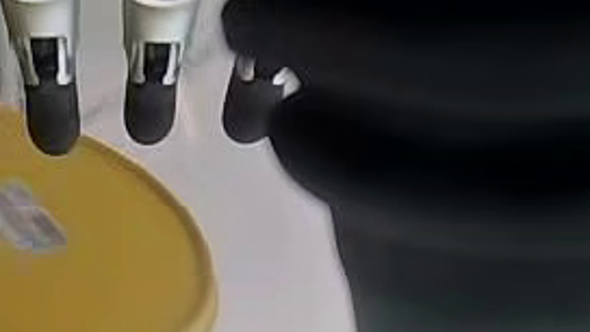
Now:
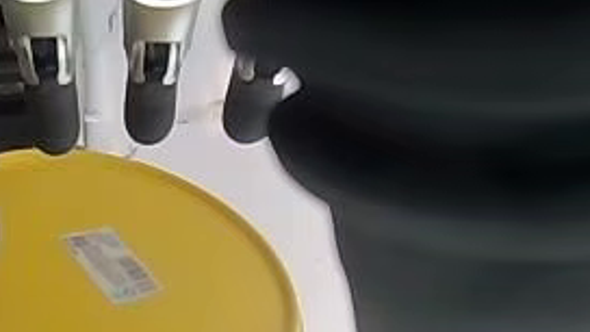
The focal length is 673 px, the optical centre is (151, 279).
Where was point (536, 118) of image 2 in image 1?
on the gripper
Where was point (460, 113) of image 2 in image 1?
on the gripper
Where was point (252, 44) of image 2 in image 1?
on the gripper
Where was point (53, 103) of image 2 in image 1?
on the gripper
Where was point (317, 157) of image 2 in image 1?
on the gripper
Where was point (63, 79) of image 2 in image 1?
on the gripper
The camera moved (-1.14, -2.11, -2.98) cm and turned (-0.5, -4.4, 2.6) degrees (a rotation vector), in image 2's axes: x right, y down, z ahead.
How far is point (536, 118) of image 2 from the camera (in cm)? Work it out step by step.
In image 1: it moves with the camera, so can't triangulate
Depth ≈ 5.2 cm
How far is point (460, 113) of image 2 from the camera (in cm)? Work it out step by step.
In image 1: it moves with the camera, so can't triangulate
Depth ≈ 5.4 cm
